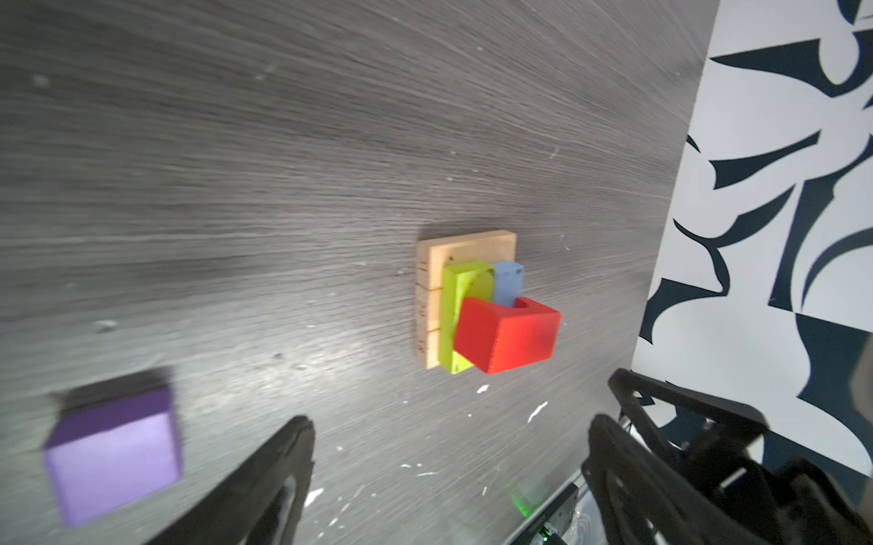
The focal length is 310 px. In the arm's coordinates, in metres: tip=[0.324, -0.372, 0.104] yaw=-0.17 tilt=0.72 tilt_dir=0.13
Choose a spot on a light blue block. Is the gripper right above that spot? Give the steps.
Light blue block: pixel (507, 271)
Where the gripper would land: (335, 329)
Error right in the picture ~ 0.099 m
Error up in the picture ~ 0.017 m
Picture right, in the arm's axes = (cos(yaw), sin(yaw)) = (cos(-0.17), sin(-0.17)) = (0.986, -0.169)
Picture up, in the arm's axes = (-sin(yaw), cos(yaw)) = (0.169, 0.986)
Move = error right * picture right + error up * picture up = 0.099 * (0.986, -0.169) + 0.017 * (0.169, 0.986) = (0.100, 0.000) m
New position = tip + move = (0.324, -0.372) + (0.100, 0.000) = (0.424, -0.372) m
Distance to move = sqrt(0.100**2 + 0.000**2) = 0.100 m
Lined up (within 0.02 m)? 0.100 >= 0.02, so no
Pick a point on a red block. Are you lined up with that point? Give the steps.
Red block: pixel (504, 337)
Where the gripper would land: (335, 329)
Error right in the picture ~ 0.062 m
Error up in the picture ~ -0.002 m
Picture right, in the arm's axes = (cos(yaw), sin(yaw)) = (cos(-0.17), sin(-0.17)) = (0.986, -0.169)
Picture up, in the arm's axes = (-sin(yaw), cos(yaw)) = (0.169, 0.986)
Move = error right * picture right + error up * picture up = 0.062 * (0.986, -0.169) + (-0.002) * (0.169, 0.986) = (0.061, -0.012) m
New position = tip + move = (0.324, -0.372) + (0.061, -0.012) = (0.385, -0.384) m
Distance to move = sqrt(0.061**2 + (-0.012)**2) = 0.062 m
Lined up (within 0.02 m)? 0.062 >= 0.02, so no
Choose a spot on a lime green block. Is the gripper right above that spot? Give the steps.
Lime green block: pixel (468, 280)
Where the gripper would land: (335, 329)
Error right in the picture ~ 0.066 m
Error up in the picture ~ 0.018 m
Picture right, in the arm's axes = (cos(yaw), sin(yaw)) = (cos(-0.17), sin(-0.17)) = (0.986, -0.169)
Picture up, in the arm's axes = (-sin(yaw), cos(yaw)) = (0.169, 0.986)
Move = error right * picture right + error up * picture up = 0.066 * (0.986, -0.169) + 0.018 * (0.169, 0.986) = (0.068, 0.007) m
New position = tip + move = (0.324, -0.372) + (0.068, 0.007) = (0.392, -0.365) m
Distance to move = sqrt(0.068**2 + 0.007**2) = 0.068 m
Lined up (within 0.02 m)? 0.068 >= 0.02, so no
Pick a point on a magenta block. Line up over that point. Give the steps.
Magenta block: pixel (113, 455)
Where the gripper would land: (335, 329)
Error right in the picture ~ -0.080 m
Error up in the picture ~ -0.011 m
Picture right, in the arm's axes = (cos(yaw), sin(yaw)) = (cos(-0.17), sin(-0.17)) = (0.986, -0.169)
Picture up, in the arm's axes = (-sin(yaw), cos(yaw)) = (0.169, 0.986)
Move = error right * picture right + error up * picture up = -0.080 * (0.986, -0.169) + (-0.011) * (0.169, 0.986) = (-0.081, 0.003) m
New position = tip + move = (0.324, -0.372) + (-0.081, 0.003) = (0.243, -0.369) m
Distance to move = sqrt((-0.081)**2 + 0.003**2) = 0.081 m
Lined up before moving (within 0.02 m)? 0.081 >= 0.02, so no
